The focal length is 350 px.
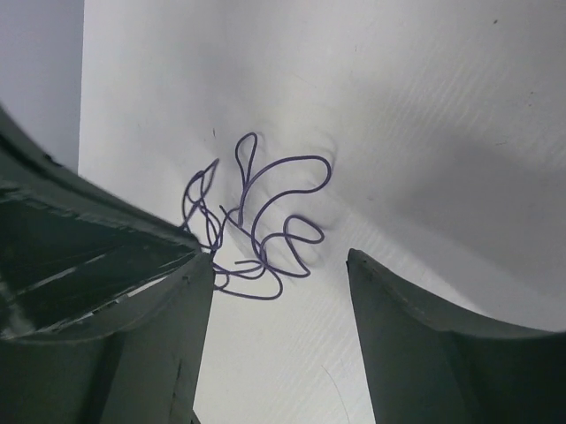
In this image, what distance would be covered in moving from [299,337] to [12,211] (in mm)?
165

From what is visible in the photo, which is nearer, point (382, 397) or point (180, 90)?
point (382, 397)

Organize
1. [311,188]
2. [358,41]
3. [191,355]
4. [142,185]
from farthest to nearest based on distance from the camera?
[142,185]
[311,188]
[358,41]
[191,355]

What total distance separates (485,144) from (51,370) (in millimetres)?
145

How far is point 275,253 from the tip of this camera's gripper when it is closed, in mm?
75

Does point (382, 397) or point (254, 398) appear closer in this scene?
point (382, 397)

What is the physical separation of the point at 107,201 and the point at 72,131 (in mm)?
477

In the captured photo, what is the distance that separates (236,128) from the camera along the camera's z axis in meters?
0.232

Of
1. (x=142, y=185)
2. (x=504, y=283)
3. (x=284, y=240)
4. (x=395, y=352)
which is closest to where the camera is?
(x=395, y=352)

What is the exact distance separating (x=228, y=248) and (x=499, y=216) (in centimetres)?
18.1

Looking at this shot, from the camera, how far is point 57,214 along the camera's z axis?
0.139m

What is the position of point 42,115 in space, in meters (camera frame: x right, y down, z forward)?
(-0.350, -0.148, 0.496)

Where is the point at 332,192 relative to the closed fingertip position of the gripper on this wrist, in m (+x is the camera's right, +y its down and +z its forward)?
(0.027, -0.031, 0.034)

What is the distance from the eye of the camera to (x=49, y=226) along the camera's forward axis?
14.0 cm

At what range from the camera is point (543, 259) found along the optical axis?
12.3 cm

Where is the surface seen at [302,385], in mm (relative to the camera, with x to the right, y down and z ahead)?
(12, 111, 226)

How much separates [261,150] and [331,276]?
89 millimetres

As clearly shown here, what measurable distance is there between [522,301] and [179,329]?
12.4 centimetres

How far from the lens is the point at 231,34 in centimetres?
22.1

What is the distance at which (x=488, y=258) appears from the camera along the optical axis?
0.135m

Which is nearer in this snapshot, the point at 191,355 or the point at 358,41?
the point at 191,355

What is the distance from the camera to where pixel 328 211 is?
18.8 centimetres

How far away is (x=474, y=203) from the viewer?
0.446 ft

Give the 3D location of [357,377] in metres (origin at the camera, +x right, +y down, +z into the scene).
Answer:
(0.041, 0.090, 0.192)

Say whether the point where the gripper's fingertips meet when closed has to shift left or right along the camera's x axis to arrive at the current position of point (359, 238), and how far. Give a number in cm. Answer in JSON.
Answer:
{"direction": "right", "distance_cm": 4.0}

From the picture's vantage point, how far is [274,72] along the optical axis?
0.200 meters

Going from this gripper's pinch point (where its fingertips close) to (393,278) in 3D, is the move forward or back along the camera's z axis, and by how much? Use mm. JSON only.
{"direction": "back", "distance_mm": 43}
